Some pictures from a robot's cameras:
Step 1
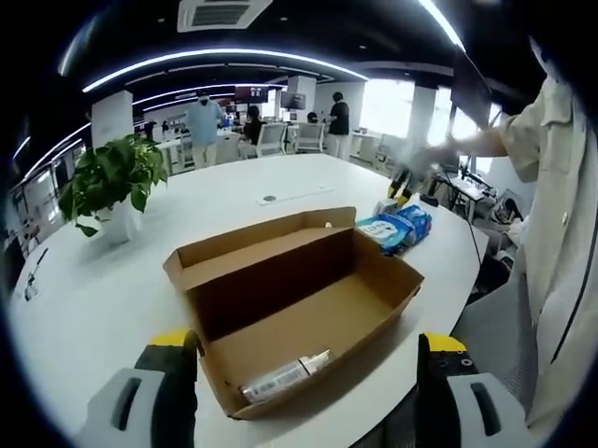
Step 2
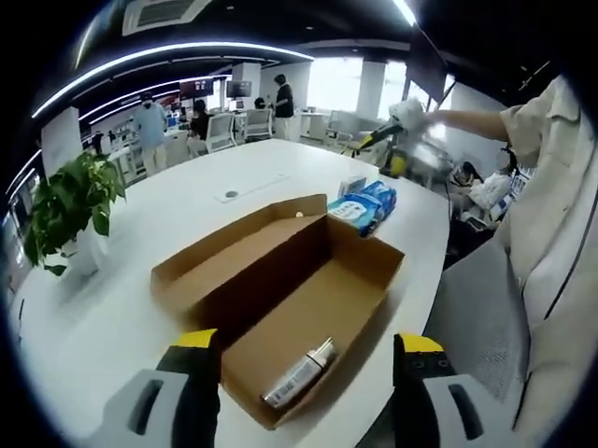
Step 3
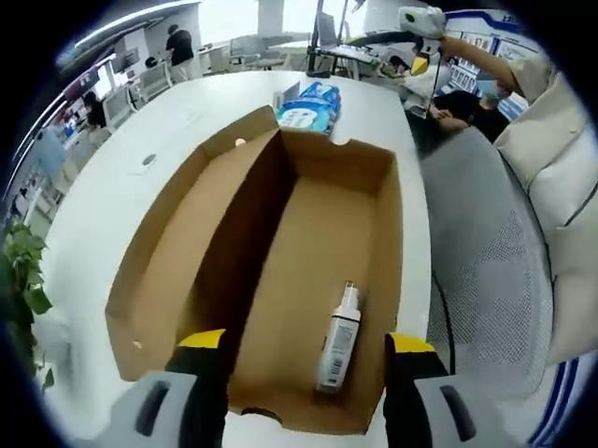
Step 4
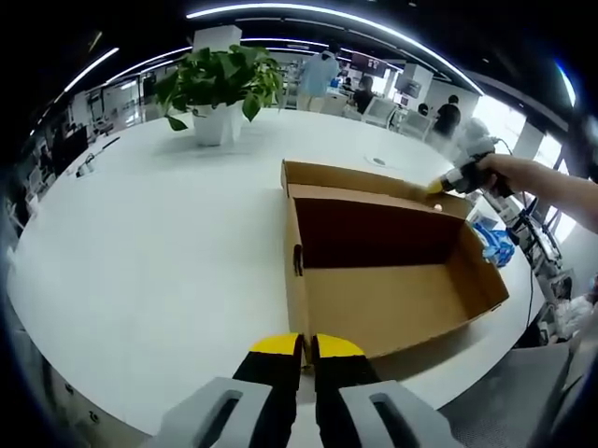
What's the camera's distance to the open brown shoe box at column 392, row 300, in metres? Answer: Close to 0.232 meters.
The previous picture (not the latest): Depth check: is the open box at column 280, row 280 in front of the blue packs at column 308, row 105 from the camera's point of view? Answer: yes
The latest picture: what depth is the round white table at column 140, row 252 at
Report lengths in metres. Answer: I'd say 0.212 meters.
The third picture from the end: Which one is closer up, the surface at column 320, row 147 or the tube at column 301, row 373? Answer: The nearer one is the tube at column 301, row 373.
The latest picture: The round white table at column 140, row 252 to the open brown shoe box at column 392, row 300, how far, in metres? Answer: Roughly 0.363 meters in a straight line.
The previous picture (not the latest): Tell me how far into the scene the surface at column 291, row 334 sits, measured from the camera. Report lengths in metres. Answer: The surface at column 291, row 334 sits about 0.195 meters away.
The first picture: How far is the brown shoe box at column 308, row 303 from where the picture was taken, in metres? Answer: About 0.306 meters.
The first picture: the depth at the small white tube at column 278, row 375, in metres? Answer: The small white tube at column 278, row 375 sits about 0.186 meters away.
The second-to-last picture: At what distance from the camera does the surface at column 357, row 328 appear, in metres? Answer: The depth is 0.178 meters.
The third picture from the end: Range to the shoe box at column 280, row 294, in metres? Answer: The camera is 0.312 meters from the shoe box at column 280, row 294.
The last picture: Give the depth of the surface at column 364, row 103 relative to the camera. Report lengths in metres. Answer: Somewhere near 2.009 meters.
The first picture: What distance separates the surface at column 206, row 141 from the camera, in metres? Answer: Roughly 2.115 meters from the viewpoint.
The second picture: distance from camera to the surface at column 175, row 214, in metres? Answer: 0.472 meters from the camera.
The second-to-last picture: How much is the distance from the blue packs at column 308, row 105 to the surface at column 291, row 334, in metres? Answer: roughly 0.418 meters
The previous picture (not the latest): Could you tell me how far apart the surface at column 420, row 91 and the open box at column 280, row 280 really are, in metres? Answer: Best guess: 1.893 meters.
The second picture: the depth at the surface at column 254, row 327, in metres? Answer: Roughly 0.265 meters.
